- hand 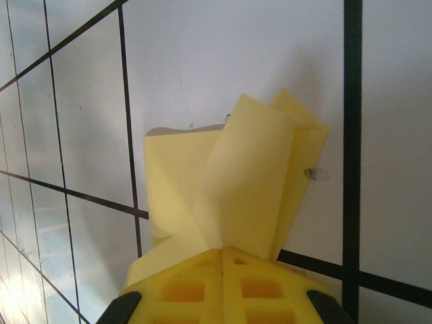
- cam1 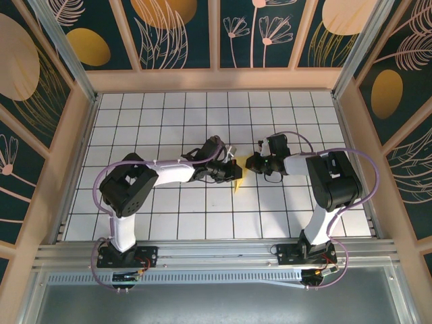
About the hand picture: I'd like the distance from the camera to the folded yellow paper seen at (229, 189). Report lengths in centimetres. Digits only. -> 8.4
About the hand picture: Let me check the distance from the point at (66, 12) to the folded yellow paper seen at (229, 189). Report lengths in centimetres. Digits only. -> 16.0
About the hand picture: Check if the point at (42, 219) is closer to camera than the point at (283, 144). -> No
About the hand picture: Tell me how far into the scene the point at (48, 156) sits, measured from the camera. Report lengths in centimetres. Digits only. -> 21.7
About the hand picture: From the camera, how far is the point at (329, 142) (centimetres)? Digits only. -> 6.7
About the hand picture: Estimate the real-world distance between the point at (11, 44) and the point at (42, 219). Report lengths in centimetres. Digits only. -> 17.1
